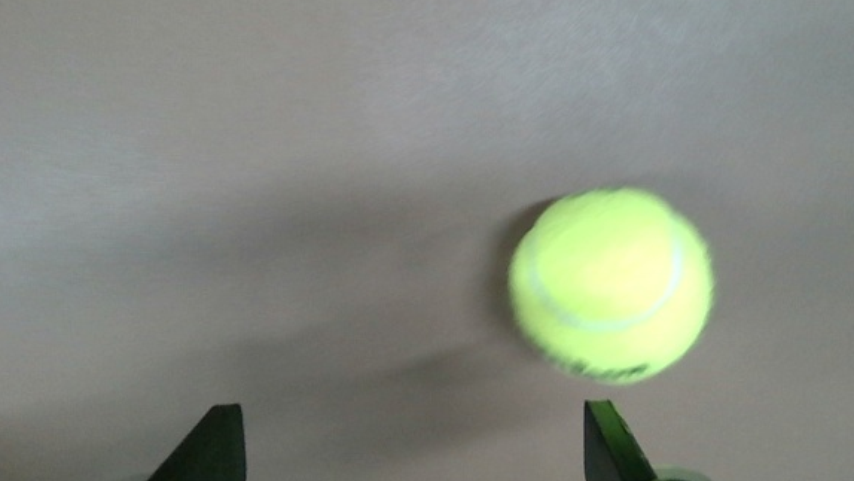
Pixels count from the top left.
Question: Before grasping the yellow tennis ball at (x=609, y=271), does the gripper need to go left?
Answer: No.

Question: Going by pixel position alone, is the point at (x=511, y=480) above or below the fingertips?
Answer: Below.

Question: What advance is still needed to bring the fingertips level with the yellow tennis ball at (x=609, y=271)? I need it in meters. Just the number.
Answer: 0.019

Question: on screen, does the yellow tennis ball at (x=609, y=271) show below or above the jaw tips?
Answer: Above.

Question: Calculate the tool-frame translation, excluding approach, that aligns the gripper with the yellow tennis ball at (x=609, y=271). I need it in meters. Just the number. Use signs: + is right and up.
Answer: 0.060, 0.036

